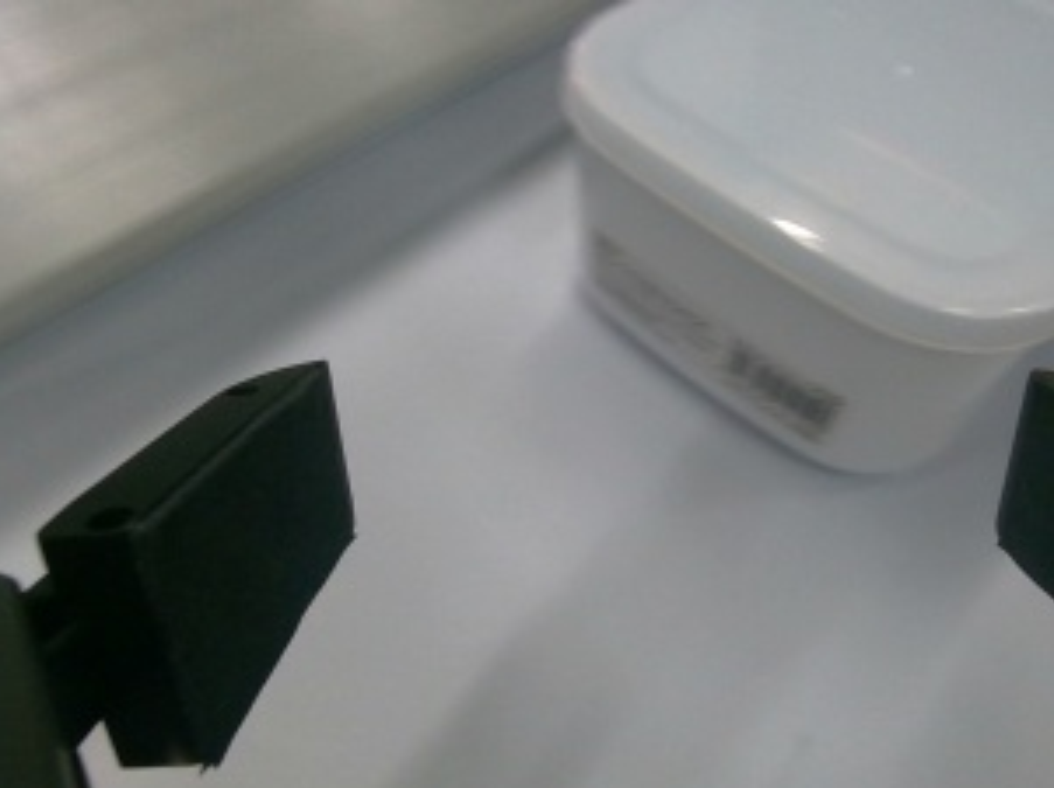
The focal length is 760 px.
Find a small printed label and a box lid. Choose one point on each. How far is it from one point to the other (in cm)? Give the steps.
Small printed label: pixel (789, 401), depth: about 16.7 cm
Box lid: pixel (929, 148), depth: about 15.1 cm
Gap in the image plane: about 5.6 cm
Depth gap = 16.7 - 15.1 = 1.6 cm
Distance = sqrt(gap in the image plane^2 + depth gap^2) = sqrt(5.6^2 + 1.6^2) = 5.8 cm
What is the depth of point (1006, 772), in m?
0.145
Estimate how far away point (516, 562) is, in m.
0.161
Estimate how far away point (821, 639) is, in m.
0.156
